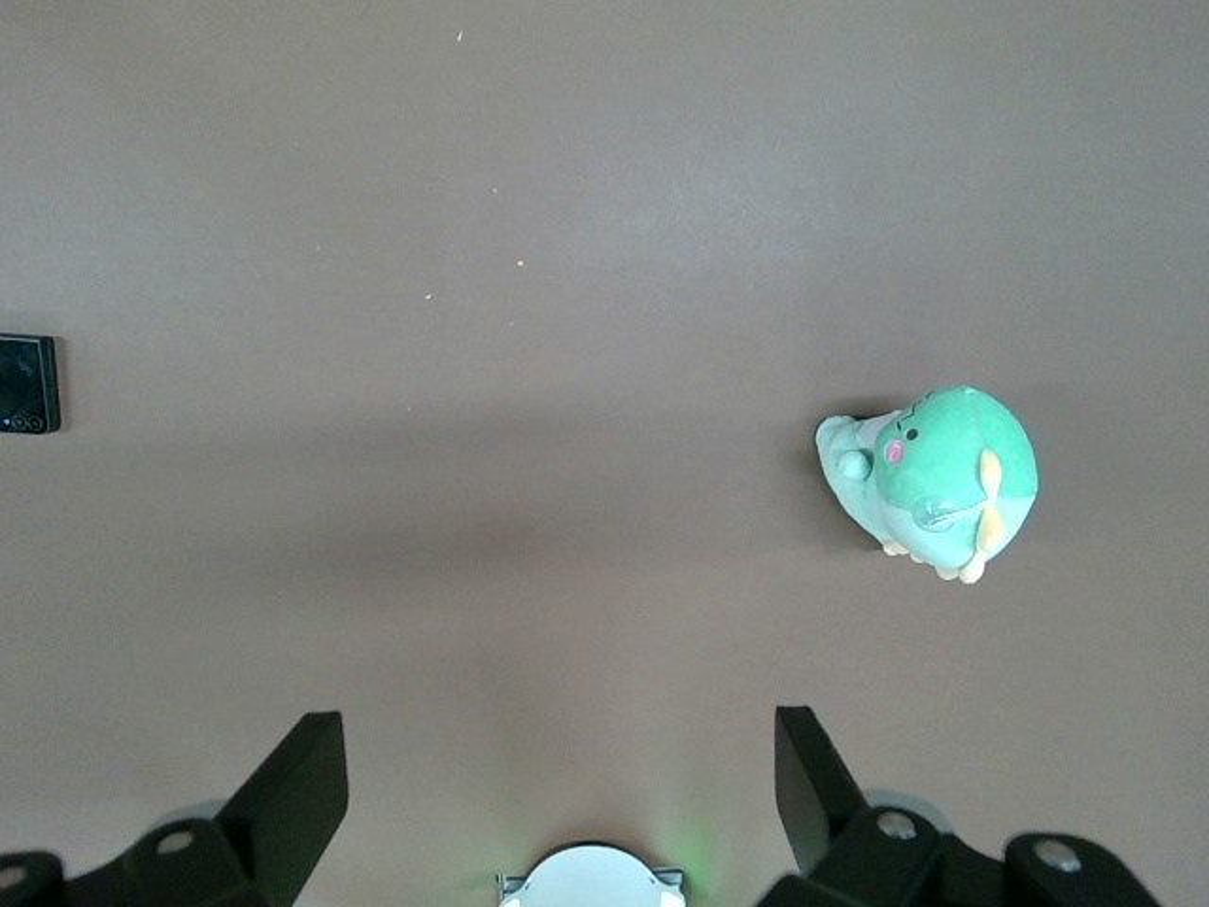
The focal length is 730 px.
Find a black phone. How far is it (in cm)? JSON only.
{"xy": [27, 358], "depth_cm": 61.1}
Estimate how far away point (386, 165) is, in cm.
59.3
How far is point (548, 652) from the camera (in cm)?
68.3
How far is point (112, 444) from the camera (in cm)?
64.0
